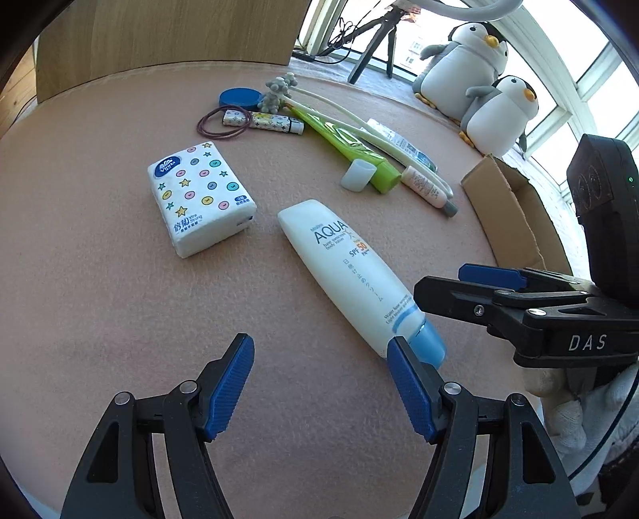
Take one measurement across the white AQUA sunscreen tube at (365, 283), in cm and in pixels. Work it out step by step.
Physical size ≈ 4.1 cm
Opposite edges: (337, 307), (387, 266)
Size in the image = √((387 − 337)² + (307 − 266)²) = 65 px
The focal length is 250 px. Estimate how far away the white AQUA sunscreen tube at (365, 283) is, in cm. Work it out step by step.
Depth = focal length × physical size ÷ size in the image = 250 × 4.1 ÷ 65 = 15.8 cm
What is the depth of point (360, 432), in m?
0.13
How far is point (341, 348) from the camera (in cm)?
15.0
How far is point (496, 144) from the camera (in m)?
0.35
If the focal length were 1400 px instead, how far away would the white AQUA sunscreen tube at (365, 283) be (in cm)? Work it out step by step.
Depth = focal length × physical size ÷ size in the image = 1400 × 4.1 ÷ 65 = 88.3 cm
